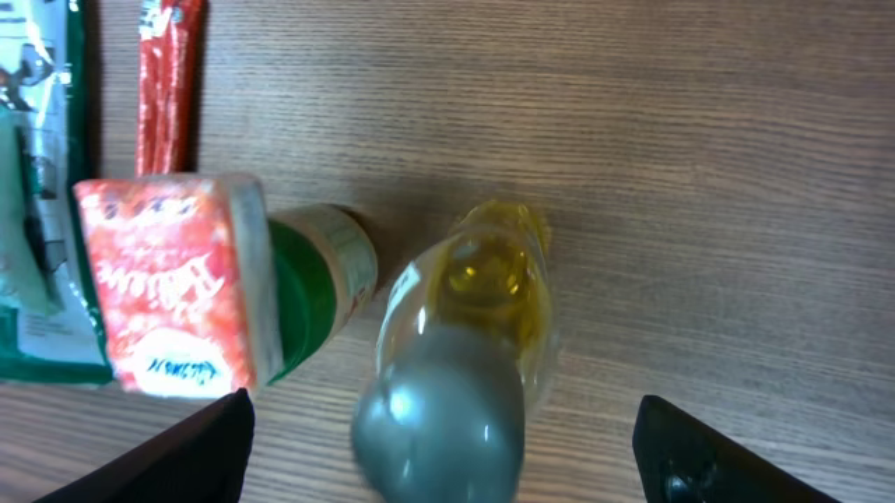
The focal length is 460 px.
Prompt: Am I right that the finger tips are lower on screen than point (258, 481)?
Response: No.

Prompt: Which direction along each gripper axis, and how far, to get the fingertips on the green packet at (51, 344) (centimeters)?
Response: In the gripper frame, the offset from the fingertips to the green packet at (51, 344) is 25.1cm left, 10.3cm down and 16.2cm forward.

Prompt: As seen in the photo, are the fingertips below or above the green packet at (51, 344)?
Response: In the photo, the fingertips are below the green packet at (51, 344).

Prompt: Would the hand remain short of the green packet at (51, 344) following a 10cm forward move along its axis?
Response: Yes

